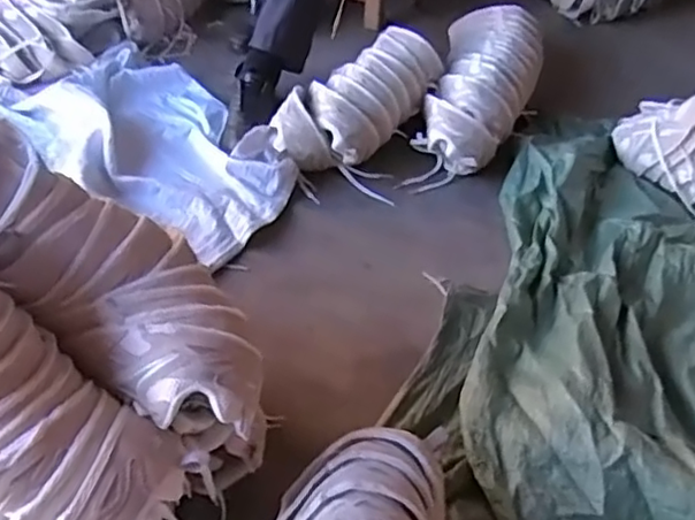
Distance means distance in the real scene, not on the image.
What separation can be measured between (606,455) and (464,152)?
63.7cm

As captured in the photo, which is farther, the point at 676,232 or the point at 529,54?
the point at 529,54

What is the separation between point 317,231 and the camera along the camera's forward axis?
1254 mm

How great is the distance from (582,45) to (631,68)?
0.523 feet

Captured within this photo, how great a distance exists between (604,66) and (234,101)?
124.0cm

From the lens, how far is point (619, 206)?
127.8cm

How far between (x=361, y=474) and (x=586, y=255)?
64.1cm

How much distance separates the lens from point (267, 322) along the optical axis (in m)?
1.091

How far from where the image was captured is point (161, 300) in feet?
2.369

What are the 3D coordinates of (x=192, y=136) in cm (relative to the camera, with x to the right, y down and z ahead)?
(-31.0, -24.8, 142.2)

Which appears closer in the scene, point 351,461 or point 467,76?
point 351,461

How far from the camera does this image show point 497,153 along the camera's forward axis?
1371 millimetres

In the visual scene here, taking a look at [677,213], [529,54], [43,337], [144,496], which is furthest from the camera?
[529,54]

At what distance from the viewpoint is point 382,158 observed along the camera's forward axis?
1398 mm

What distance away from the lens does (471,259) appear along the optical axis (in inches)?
47.14

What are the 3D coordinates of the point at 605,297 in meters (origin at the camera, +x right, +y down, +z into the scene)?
(0.385, 0.056, 1.059)

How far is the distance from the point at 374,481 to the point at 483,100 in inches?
33.54

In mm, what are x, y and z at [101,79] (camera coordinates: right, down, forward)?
(-535, -392, 1547)

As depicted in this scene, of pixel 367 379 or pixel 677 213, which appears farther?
pixel 677 213

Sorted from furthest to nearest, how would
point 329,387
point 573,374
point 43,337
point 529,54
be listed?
point 529,54 → point 329,387 → point 573,374 → point 43,337

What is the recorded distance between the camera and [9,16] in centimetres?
154.8

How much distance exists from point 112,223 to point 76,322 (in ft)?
0.354

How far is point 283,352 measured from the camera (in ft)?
3.453
